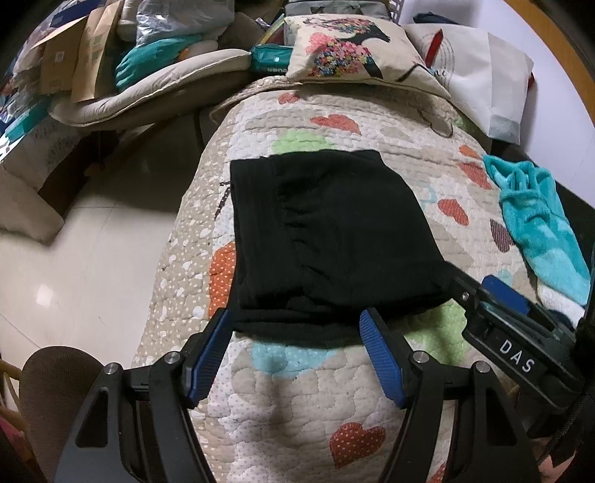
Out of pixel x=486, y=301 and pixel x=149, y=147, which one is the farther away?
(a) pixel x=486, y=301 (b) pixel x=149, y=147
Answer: b
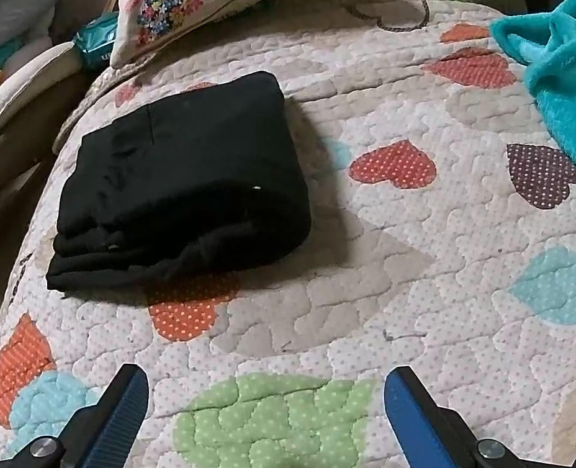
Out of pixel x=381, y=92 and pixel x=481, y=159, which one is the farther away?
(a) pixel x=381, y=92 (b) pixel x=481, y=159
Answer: a
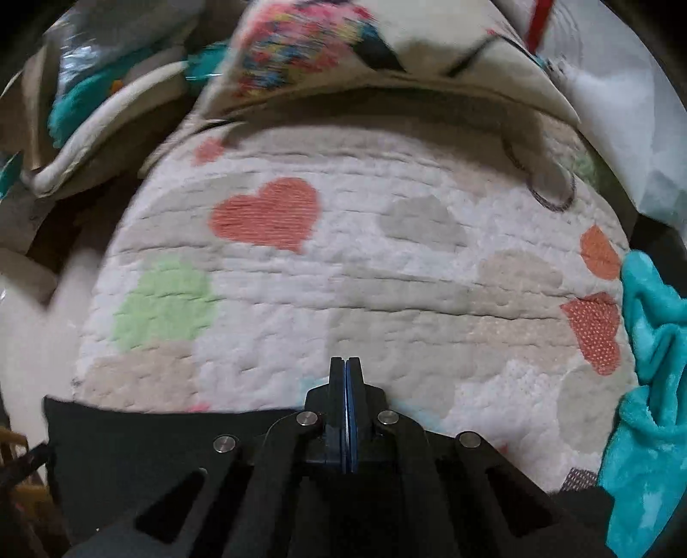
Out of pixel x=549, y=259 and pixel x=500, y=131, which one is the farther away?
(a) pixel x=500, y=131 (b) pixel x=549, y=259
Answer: a
